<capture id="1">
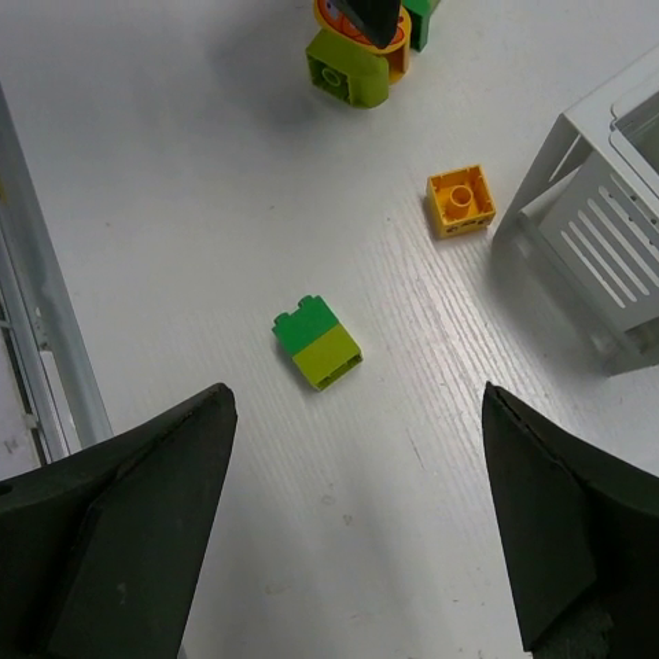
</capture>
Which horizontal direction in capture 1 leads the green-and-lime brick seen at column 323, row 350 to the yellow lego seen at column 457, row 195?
right
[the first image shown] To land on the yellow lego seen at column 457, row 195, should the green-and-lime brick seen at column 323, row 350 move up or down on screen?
up
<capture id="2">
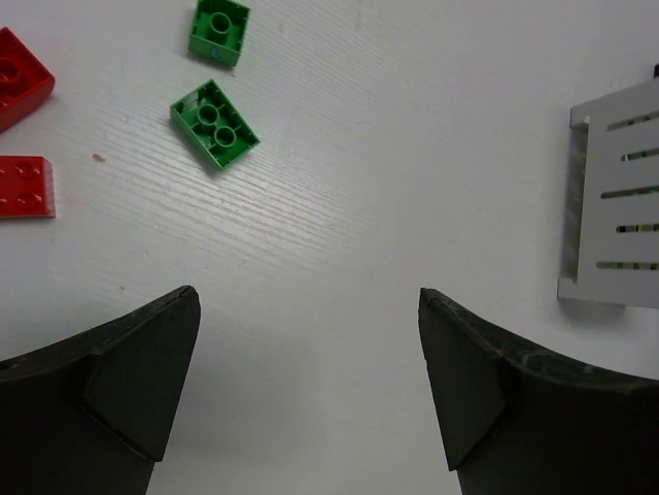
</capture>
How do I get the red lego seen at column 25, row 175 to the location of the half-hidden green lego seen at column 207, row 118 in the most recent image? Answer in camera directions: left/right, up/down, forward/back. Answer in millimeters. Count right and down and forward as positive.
+84, -44, +43
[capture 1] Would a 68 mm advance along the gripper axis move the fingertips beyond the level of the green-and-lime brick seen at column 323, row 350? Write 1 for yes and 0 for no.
0
